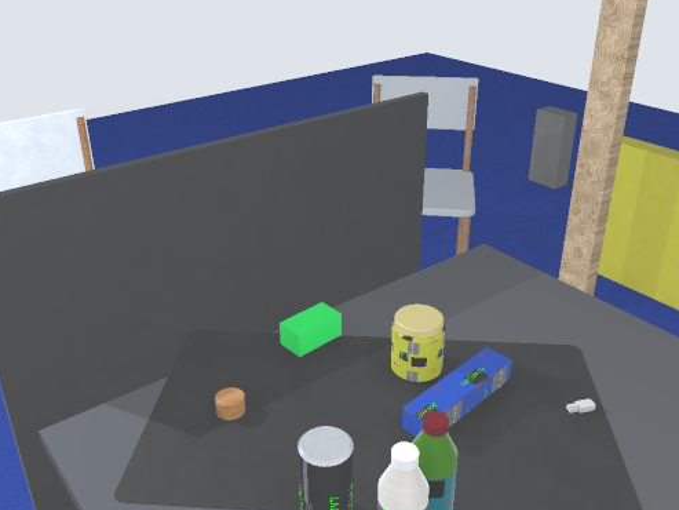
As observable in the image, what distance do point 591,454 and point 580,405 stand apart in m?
0.088

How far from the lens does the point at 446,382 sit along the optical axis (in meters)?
1.068

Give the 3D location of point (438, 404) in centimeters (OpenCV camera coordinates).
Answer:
(14.3, 21.5, 102.4)

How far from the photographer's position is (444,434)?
0.814 metres

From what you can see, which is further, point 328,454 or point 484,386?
point 484,386

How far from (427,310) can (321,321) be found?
0.189 meters

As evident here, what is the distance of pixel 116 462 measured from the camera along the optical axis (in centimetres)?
98.1

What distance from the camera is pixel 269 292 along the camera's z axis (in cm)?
149.5

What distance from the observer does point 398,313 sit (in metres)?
1.122

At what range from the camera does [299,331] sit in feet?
3.870

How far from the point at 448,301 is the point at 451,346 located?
0.148 meters

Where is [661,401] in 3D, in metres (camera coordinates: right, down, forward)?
(0.492, 0.224, 1.090)

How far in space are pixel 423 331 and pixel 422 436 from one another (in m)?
0.274

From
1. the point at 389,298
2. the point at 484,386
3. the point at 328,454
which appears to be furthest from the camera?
the point at 389,298

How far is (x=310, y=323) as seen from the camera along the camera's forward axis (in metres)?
1.201

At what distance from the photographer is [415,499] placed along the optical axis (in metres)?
0.767

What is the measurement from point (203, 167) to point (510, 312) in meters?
0.624

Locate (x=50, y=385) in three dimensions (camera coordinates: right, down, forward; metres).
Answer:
(-0.516, 0.232, 1.255)

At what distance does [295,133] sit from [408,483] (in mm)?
798

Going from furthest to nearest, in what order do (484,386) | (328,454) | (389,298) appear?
(389,298), (484,386), (328,454)

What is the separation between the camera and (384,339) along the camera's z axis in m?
1.233

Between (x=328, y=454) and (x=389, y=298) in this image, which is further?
(x=389, y=298)
